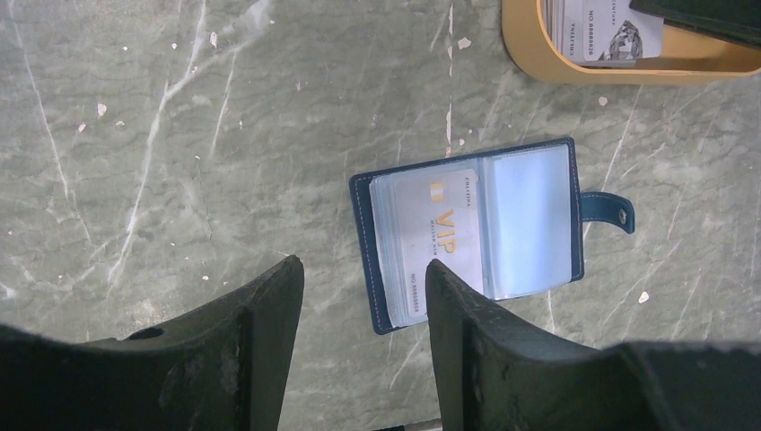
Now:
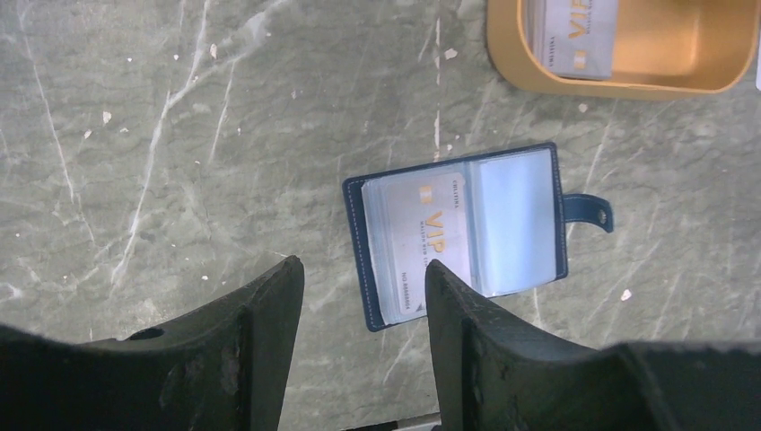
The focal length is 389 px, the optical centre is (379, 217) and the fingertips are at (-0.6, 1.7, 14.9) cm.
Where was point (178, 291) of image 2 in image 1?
[177, 291]
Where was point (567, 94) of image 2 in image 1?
[588, 85]
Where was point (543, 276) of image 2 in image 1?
[557, 277]
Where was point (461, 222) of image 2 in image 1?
[474, 221]
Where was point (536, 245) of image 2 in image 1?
[551, 245]
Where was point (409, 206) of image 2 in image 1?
[419, 205]
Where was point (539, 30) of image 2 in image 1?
[559, 16]
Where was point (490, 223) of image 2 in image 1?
[504, 223]
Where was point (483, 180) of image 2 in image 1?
[496, 177]
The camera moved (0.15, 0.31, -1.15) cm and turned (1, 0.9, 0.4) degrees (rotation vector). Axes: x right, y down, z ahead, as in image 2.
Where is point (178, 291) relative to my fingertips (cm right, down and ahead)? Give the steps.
Same point in image 1: (177, 291)
Lens distortion: small
Corrected for the turn = (177, 291) rotated by (-1, -0.9, -0.4) degrees = (169, 300)
Shift in x = 169 - 178 = -9 px, too small to triangulate
Depth by eye ~ 22.8 cm
Right of the camera = (x - centre x) * depth / focal length = (178 - 379) * 22.8 / 389 = -11.8 cm
Down from the camera = (y - centre y) * depth / focal length = (291 - 217) * 22.8 / 389 = 4.3 cm
Offset = (right, down, depth) - fingertips = (-11.8, 4.3, 22.8) - (-0.6, 1.7, 14.9) = (-11.2, 2.6, 7.9) cm
Is that point where the fingertips would close? no
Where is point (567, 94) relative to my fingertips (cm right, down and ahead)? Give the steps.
Same point in image 1: (588, 85)
Lens distortion: small, but there's too little parallax to triangulate reliably
Depth by eye ~ 26.1 cm
Right of the camera ~ 12.8 cm
Down from the camera ~ -8.4 cm
Offset = (right, down, depth) - fingertips = (12.8, -8.4, 26.1) - (-0.6, 1.7, 14.9) = (13.4, -10.1, 11.2) cm
Is that point where the fingertips would close? no
